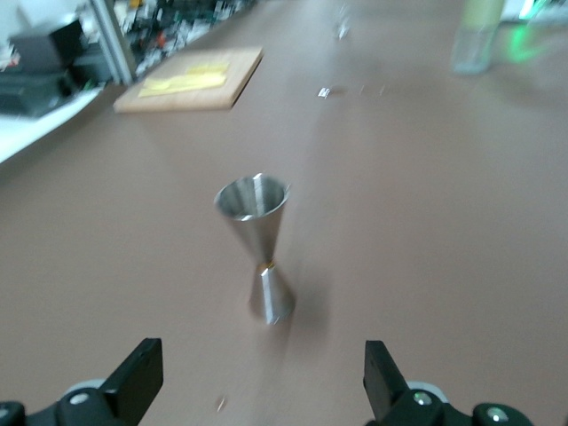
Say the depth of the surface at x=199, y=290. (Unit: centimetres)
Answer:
about 31.4 centimetres
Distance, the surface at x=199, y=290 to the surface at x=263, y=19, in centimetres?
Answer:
about 125.3 centimetres
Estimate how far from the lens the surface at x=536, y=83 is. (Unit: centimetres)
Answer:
about 61.4 centimetres
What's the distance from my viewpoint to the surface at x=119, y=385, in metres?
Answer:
about 0.114 metres
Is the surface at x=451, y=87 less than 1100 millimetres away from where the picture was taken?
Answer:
yes
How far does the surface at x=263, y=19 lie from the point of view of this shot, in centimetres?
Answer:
about 127.6 centimetres
